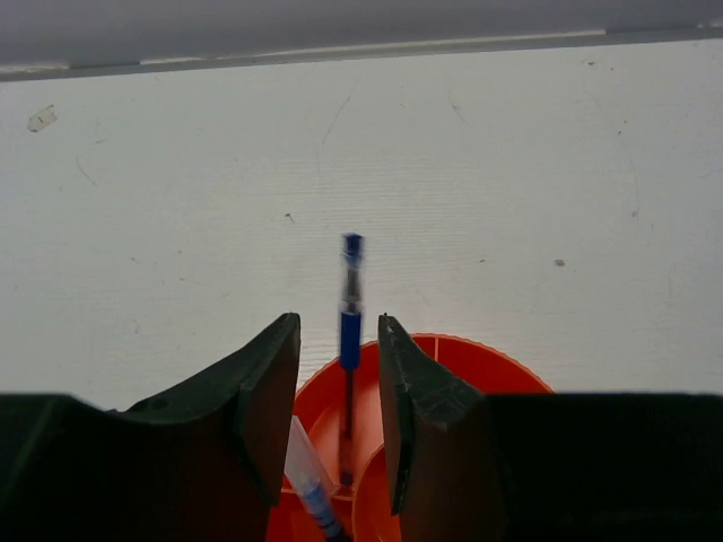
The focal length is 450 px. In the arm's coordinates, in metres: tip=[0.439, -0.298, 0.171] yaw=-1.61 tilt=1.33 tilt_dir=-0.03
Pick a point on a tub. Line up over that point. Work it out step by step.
Tub: at (486, 366)
Where the gripper would land: (344, 370)
Error right in the picture ≈ 0.067 m
Error up in the picture ≈ 0.002 m
Picture right, in the arm's axes = (cos(yaw), sin(yaw)) = (cos(-1.61), sin(-1.61)) = (-0.039, -0.999)
Picture up, in the arm's axes = (-sin(yaw), cos(yaw)) = (0.999, -0.039)
Move = error right · picture right + error up · picture up = 0.067 · (-0.039, -0.999) + 0.002 · (0.999, -0.039) = (-0.001, -0.067) m
Target = tip + move = (0.439, -0.298) + (-0.001, -0.067) = (0.438, -0.365) m
Distance to move = √((-0.001)² + (-0.067)²) = 0.067 m
Lined up to begin with (within 0.02 m)? 0.067 ≥ 0.02, so no
